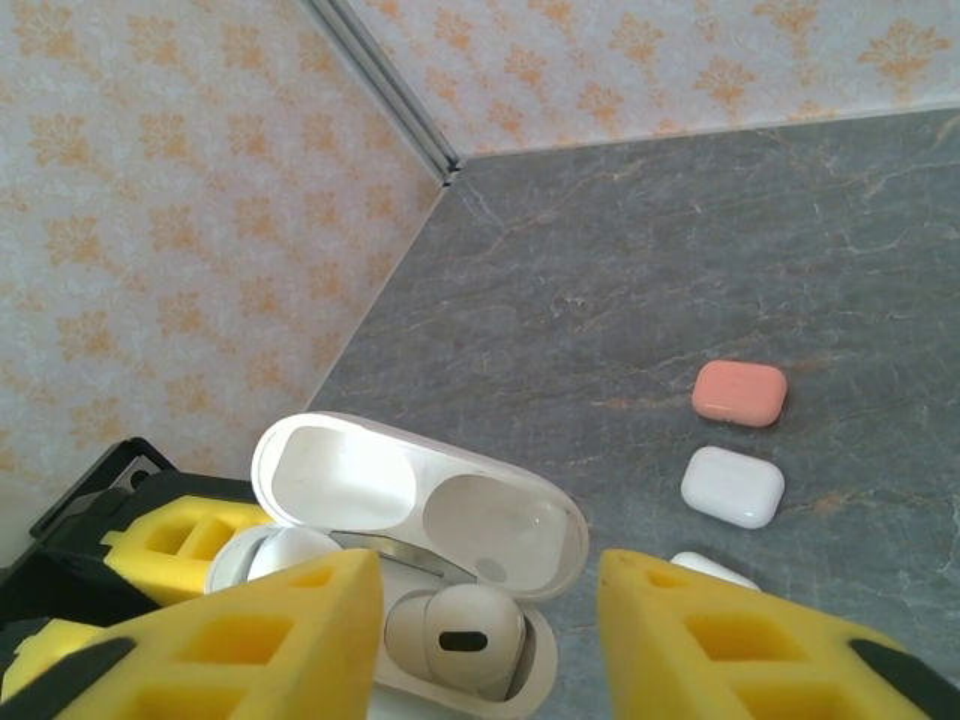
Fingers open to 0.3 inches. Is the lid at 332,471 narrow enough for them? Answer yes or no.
no

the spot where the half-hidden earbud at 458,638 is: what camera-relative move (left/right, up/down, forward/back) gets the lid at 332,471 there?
0.9 inches right, 0.9 inches down, 0.5 inches back

